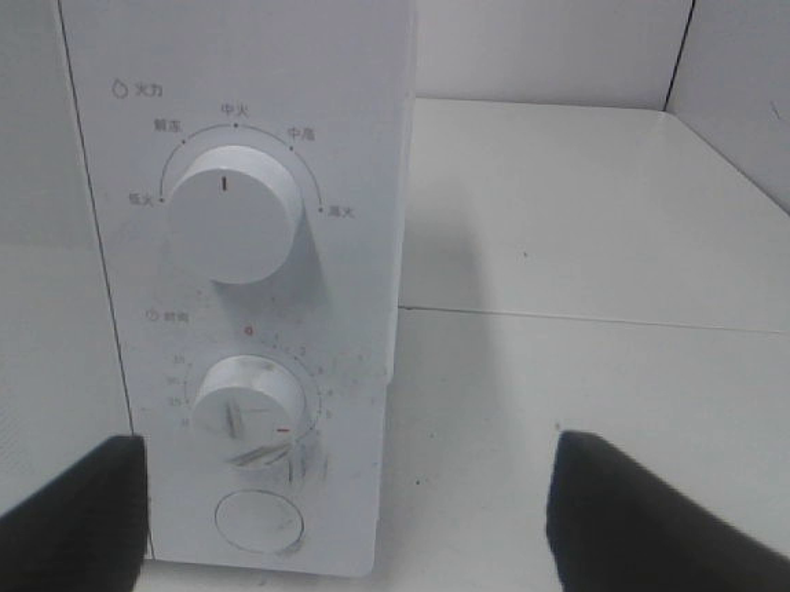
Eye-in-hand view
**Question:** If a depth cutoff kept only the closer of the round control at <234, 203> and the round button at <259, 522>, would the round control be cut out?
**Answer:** No.

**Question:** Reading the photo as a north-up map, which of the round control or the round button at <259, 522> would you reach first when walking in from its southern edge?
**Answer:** The round button.

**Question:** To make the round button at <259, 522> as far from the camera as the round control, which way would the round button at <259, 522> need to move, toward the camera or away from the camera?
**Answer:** Toward the camera.

